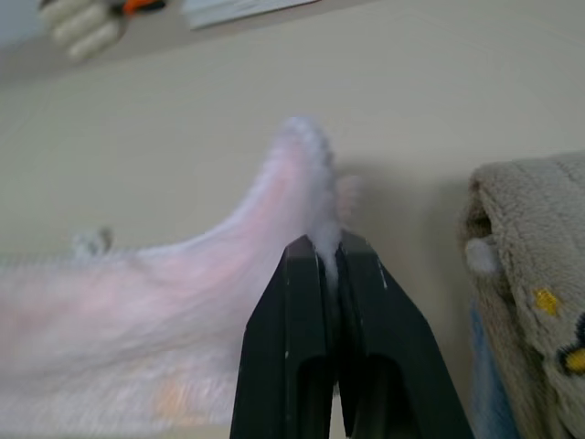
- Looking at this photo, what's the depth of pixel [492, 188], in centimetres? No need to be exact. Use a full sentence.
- The estimated depth of pixel [492, 188] from the camera is 12 centimetres.
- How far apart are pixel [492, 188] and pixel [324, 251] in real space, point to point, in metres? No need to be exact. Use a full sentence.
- Pixel [324, 251] lies at a distance from pixel [492, 188] of about 0.07 metres.
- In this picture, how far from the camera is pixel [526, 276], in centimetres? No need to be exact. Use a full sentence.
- The camera sees pixel [526, 276] at a depth of 10 centimetres.
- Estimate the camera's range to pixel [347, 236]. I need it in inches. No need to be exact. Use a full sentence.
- From the viewpoint of this photo, pixel [347, 236] is 3 inches away.
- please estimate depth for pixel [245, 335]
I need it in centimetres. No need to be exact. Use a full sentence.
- From the lens, pixel [245, 335] is about 6 centimetres away.
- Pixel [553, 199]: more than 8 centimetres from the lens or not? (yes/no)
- Yes.
